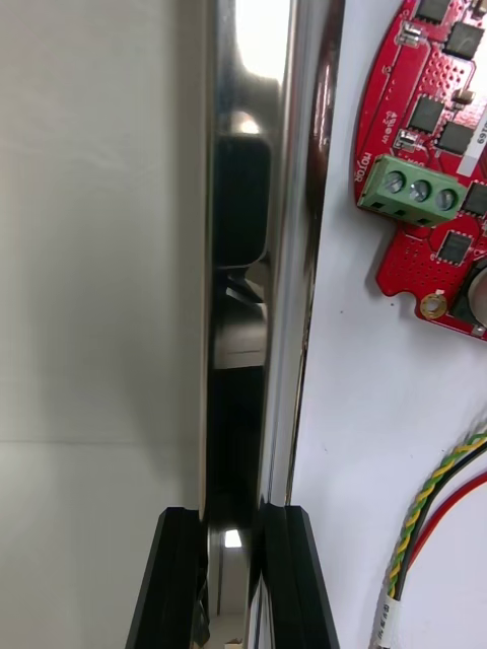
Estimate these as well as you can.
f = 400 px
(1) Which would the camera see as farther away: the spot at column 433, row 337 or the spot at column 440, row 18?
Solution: The spot at column 433, row 337 is farther.
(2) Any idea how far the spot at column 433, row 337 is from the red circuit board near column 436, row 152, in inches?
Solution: Looks like 1.8 inches.
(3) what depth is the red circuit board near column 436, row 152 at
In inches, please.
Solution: Around 3.4 inches.
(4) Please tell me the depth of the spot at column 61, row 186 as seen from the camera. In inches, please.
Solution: Close to 3.2 inches.
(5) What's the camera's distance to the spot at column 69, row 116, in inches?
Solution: Approximately 3.1 inches.
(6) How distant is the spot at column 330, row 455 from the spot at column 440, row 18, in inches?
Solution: Looks like 4.1 inches.
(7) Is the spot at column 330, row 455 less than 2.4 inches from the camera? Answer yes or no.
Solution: no
